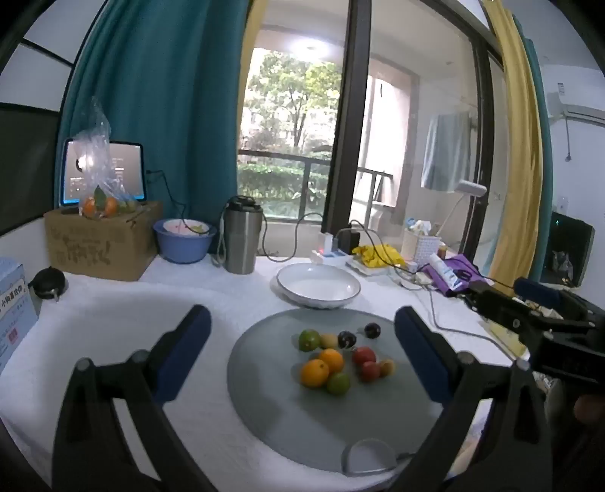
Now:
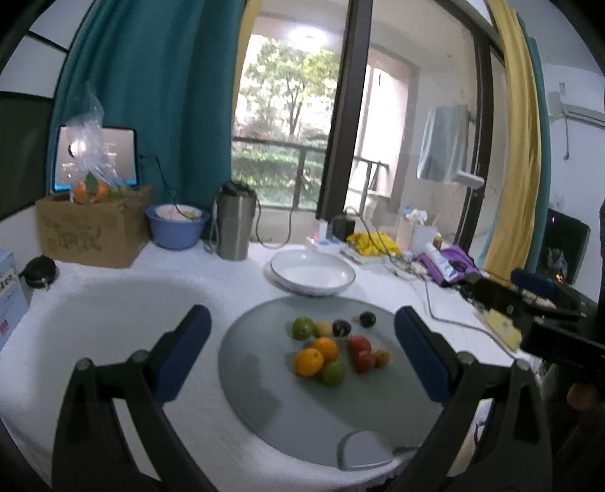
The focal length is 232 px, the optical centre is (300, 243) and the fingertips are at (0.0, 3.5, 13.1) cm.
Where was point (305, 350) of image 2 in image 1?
[312, 361]
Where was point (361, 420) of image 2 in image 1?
[365, 428]
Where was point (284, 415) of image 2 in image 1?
[291, 423]
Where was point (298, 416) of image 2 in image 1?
[303, 424]
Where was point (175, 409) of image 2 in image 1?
[183, 418]
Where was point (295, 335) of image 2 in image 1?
[302, 346]
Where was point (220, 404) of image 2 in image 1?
[228, 413]
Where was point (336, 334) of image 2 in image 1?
[341, 346]
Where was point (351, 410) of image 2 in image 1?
[356, 418]
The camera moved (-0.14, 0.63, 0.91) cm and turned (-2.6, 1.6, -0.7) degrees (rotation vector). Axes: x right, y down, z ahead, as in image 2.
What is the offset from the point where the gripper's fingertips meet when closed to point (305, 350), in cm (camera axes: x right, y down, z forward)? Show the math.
In image 1: (312, 361)
Lens distortion: small
Corrected for the turn = (312, 361) rotated by (2.6, -1.6, 0.7) degrees = (304, 348)
Disparity in y = 348 - 350 = -2 px, too small to triangulate
Estimated depth ≈ 24.6 cm
Right of the camera ≈ 0.6 cm
Down from the camera ≈ 12.2 cm
From the fingertips = (right, down, depth) - fingertips = (0.6, 12.2, 24.6) - (0.0, 3.5, 13.1) = (0.6, 8.7, 11.5) cm
If I closed now, would that point be between the fingertips? no
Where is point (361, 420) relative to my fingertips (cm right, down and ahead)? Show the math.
In image 1: (365, 428)
Lens distortion: too large to triangulate
Estimated depth ≈ 18.7 cm
Right of the camera ≈ 6.4 cm
Down from the camera ≈ 18.7 cm
From the fingertips = (right, down, depth) - fingertips = (6.4, 18.7, 18.7) - (0.0, 3.5, 13.1) = (6.4, 15.2, 5.6) cm
If I closed now, would that point be between the fingertips? no
